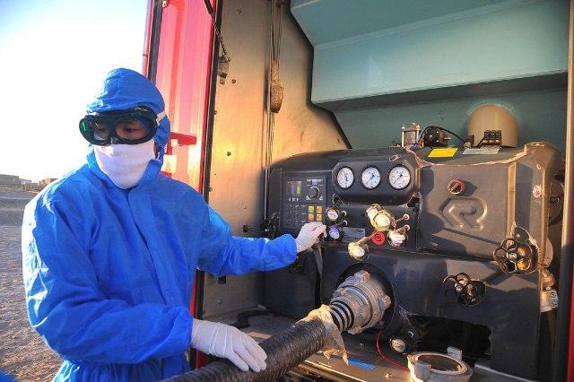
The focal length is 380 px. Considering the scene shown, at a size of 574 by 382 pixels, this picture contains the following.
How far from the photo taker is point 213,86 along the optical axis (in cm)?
173

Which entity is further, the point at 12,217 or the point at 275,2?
the point at 12,217

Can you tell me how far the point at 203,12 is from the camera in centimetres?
175

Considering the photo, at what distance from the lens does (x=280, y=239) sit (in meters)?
1.46

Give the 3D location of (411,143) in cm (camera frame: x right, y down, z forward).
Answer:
(52, -20, 159)

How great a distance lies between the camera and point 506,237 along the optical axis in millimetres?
1205

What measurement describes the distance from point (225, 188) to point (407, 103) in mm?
1112

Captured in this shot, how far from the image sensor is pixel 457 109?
6.45ft

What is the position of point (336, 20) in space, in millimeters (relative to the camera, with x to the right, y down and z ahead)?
(266, -912, 2014)

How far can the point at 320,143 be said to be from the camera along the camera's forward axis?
2.36 metres

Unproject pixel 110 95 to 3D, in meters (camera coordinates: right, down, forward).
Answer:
(-0.48, -0.26, 1.03)

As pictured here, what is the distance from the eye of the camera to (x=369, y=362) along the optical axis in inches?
53.4

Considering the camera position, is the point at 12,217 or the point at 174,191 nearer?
the point at 174,191

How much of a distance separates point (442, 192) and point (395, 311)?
463 millimetres

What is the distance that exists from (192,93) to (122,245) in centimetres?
96

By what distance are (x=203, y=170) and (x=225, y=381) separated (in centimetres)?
100

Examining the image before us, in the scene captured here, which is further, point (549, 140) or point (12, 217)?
point (12, 217)

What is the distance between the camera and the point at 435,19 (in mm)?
1796

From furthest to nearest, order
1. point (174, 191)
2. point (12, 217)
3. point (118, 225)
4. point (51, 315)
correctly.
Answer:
1. point (12, 217)
2. point (174, 191)
3. point (118, 225)
4. point (51, 315)

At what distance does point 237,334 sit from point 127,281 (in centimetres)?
32

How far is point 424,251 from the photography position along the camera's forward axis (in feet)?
4.53

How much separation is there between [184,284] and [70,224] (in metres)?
0.38

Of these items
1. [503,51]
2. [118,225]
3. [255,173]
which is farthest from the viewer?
[255,173]
